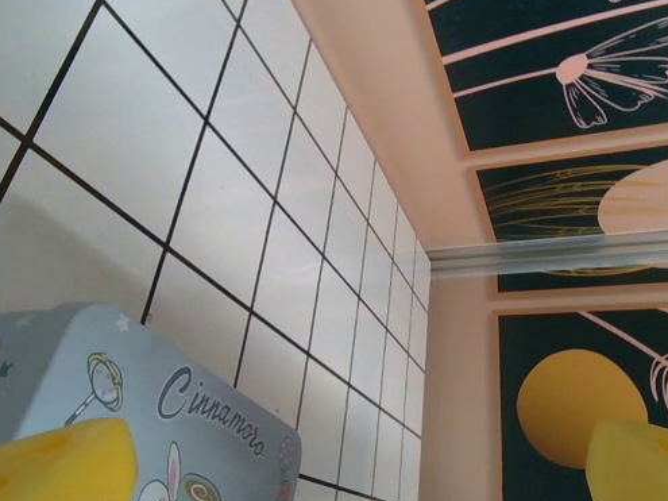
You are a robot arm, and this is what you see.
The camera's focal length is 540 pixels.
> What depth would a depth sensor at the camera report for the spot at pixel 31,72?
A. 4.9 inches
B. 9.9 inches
B. 9.9 inches
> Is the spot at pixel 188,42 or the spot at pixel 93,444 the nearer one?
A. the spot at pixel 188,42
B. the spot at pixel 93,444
B. the spot at pixel 93,444
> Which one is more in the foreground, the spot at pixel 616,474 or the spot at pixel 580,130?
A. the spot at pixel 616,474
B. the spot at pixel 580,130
A. the spot at pixel 616,474
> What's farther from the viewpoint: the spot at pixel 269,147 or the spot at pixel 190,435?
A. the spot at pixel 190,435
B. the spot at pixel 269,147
B. the spot at pixel 269,147
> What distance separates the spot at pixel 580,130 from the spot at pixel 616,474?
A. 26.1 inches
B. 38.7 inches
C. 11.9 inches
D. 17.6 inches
A. 26.1 inches
